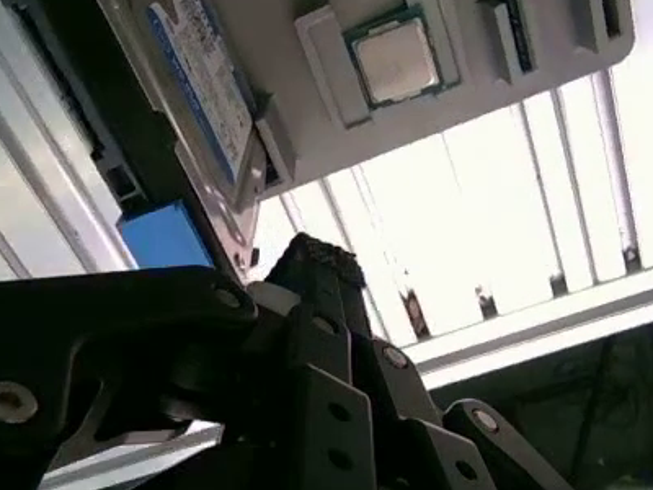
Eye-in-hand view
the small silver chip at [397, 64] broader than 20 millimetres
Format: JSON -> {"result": true}
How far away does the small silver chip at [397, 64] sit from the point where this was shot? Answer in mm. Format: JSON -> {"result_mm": 288}
